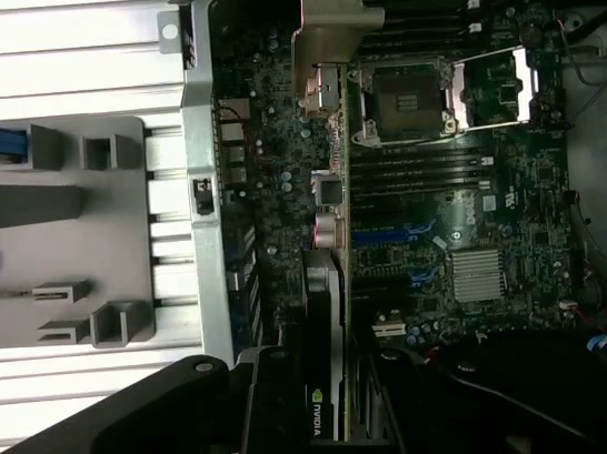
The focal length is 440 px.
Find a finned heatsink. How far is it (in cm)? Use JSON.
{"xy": [479, 274], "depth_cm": 38.7}
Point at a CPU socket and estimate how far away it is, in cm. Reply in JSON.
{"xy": [405, 100], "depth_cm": 38.5}
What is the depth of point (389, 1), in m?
0.383
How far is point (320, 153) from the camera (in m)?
0.385
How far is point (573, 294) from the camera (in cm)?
39.5
